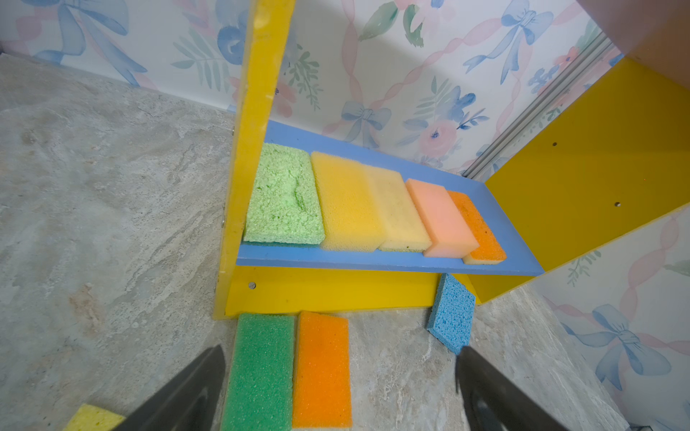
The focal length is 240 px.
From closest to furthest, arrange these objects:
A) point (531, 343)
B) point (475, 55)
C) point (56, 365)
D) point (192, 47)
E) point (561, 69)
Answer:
point (56, 365) → point (192, 47) → point (531, 343) → point (475, 55) → point (561, 69)

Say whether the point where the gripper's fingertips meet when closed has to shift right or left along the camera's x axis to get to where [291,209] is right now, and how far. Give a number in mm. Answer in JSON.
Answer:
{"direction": "left", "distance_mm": 43}

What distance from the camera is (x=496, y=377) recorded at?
0.074 metres

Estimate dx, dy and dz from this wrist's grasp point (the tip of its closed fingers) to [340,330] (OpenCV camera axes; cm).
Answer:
(0.2, 8.9, 23.6)

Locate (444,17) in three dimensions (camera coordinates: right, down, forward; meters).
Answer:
(0.229, -0.414, 0.521)

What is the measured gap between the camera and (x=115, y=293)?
267 mm

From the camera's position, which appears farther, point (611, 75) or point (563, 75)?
point (563, 75)

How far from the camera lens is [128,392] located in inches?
8.98

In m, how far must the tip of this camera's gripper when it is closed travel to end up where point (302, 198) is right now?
0.165

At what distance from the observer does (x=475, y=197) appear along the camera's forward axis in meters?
0.463

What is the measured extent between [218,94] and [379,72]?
371mm

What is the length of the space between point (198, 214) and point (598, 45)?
3.294 ft

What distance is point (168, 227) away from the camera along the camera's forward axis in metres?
0.332

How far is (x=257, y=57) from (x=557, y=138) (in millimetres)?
519

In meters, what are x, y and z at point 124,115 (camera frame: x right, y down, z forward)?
(-0.362, -0.168, 0.406)

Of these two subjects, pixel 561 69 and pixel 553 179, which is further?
pixel 561 69

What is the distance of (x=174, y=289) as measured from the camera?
29.3cm

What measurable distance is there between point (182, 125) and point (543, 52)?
88.1 centimetres

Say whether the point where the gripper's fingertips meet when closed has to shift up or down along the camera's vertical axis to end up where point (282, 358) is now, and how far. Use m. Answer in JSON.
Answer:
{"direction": "down", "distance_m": 0.098}

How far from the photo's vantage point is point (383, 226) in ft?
0.848

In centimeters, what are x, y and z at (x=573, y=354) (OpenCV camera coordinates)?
(53.9, 28.5, 55.2)

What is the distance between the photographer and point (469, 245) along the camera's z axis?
12.06 inches

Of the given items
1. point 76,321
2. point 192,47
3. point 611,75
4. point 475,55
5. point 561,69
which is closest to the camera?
point 76,321

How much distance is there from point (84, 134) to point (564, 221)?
2.490 feet

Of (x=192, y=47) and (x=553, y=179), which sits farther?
(x=192, y=47)

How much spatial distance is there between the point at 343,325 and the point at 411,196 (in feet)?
0.626

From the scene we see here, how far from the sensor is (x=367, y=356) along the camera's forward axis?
0.345m
